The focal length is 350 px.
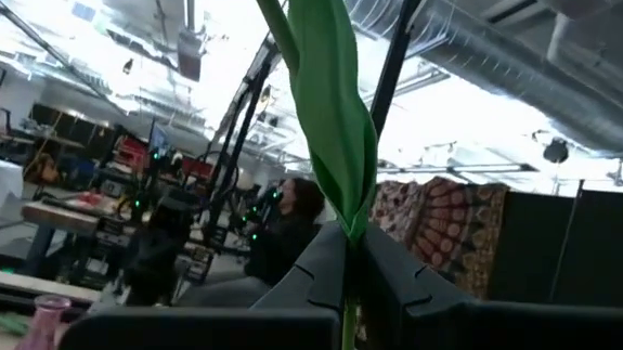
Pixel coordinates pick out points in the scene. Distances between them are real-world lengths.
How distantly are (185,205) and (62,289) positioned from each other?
1.271ft

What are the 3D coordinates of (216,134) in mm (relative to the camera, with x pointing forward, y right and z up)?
(5581, -1506, 631)

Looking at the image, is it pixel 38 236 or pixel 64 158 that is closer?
pixel 38 236

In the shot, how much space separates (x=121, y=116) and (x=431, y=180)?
4.559 metres

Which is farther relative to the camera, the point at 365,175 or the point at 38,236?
the point at 38,236

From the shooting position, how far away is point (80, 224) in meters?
1.511

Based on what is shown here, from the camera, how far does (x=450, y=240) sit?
265.3cm

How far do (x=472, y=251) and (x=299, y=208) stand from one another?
1299 mm

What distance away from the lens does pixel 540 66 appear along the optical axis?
2.900 metres

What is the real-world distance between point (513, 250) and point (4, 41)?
638.2 centimetres

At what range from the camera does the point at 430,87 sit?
12.488 feet

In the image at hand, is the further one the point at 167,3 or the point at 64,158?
the point at 64,158

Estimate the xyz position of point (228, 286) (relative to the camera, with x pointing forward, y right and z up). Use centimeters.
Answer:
(218.4, -52.0, -69.6)

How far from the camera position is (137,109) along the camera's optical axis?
208.30 inches

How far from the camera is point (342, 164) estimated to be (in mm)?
92

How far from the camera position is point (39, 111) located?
493.7cm

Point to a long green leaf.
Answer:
(333, 102)

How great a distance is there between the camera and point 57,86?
5013mm
